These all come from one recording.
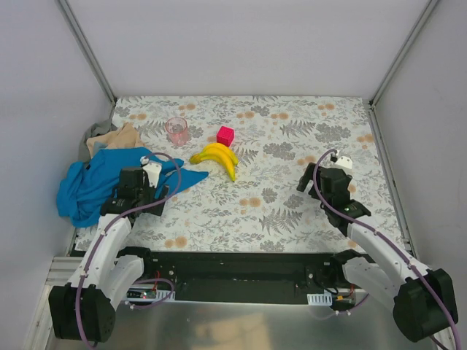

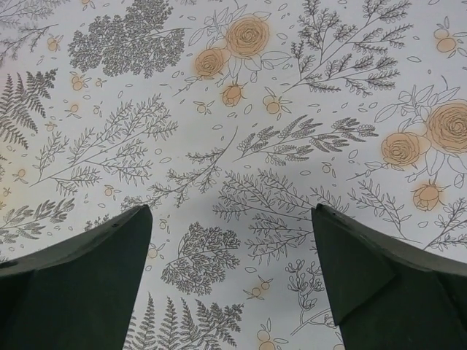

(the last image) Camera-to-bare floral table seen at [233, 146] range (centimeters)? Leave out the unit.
24.2

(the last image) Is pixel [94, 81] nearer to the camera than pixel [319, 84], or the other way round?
pixel [319, 84]

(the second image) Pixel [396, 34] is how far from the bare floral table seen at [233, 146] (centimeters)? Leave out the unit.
15.6

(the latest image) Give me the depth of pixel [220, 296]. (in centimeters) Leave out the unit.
23.0

